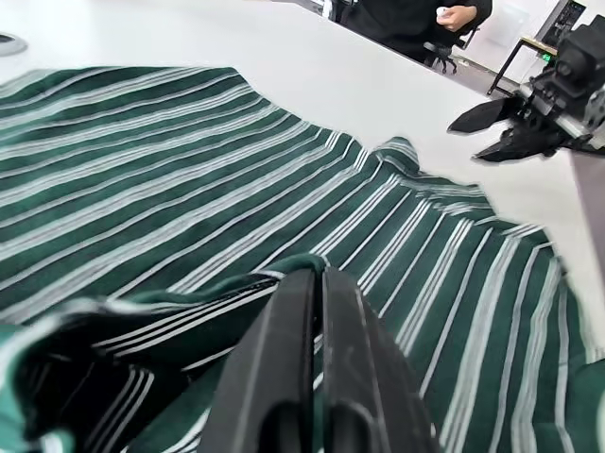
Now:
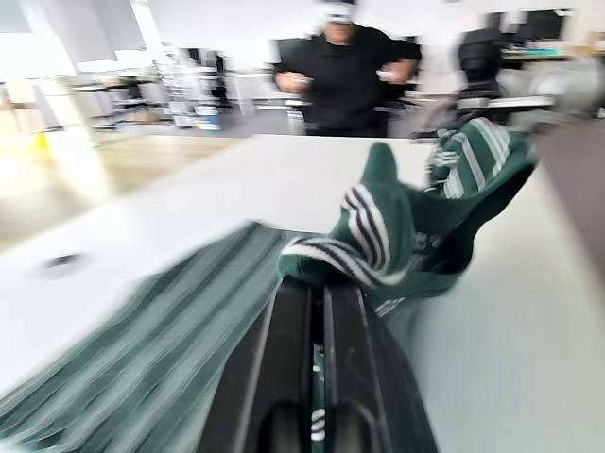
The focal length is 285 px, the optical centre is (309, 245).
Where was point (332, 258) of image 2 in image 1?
moved
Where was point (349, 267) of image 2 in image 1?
moved
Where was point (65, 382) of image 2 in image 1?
out of view
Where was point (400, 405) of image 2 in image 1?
on the gripper
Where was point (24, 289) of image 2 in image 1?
out of view
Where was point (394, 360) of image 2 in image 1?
on the gripper
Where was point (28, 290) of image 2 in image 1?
out of view
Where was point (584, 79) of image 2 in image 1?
out of view
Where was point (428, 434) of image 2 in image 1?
on the gripper
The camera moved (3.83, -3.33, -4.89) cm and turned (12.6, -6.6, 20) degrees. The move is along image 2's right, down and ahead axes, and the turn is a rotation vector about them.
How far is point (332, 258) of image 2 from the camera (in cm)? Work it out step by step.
Same point in image 1: it moved, so can't triangulate
Depth ≈ 7.7 cm
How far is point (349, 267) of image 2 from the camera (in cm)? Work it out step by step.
Same point in image 1: it moved, so can't triangulate
Depth ≈ 7.7 cm
